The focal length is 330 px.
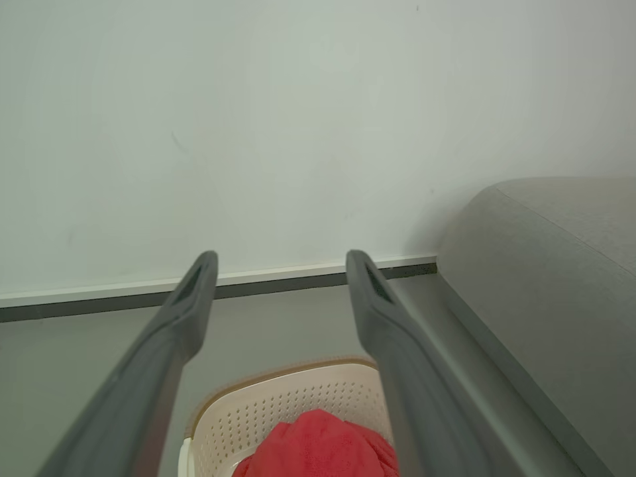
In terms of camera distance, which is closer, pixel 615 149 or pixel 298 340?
pixel 298 340

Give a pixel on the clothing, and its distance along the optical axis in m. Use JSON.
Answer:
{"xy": [320, 447], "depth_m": 0.402}

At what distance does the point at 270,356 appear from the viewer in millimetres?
596

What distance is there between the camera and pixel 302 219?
67.0 cm

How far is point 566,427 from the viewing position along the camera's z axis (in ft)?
1.634

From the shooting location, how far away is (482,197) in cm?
65.5

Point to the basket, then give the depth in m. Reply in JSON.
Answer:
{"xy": [284, 407], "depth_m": 0.457}

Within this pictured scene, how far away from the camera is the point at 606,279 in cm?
46.3

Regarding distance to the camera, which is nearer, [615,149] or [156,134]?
[156,134]

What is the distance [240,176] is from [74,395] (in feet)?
1.441

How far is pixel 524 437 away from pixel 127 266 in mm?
732

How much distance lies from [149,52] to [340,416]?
1.950 ft

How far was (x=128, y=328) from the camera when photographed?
579mm

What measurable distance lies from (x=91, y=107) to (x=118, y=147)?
2.55 inches

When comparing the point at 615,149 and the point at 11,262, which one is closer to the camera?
the point at 11,262

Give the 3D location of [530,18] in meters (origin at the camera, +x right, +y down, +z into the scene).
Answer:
(0.381, -0.395, 0.605)

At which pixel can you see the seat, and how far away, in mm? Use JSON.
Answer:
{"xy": [582, 299], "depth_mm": 477}

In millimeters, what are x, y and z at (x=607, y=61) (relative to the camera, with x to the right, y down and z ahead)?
(607, -373, 721)

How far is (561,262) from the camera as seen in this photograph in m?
0.511

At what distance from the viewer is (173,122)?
1.549 feet
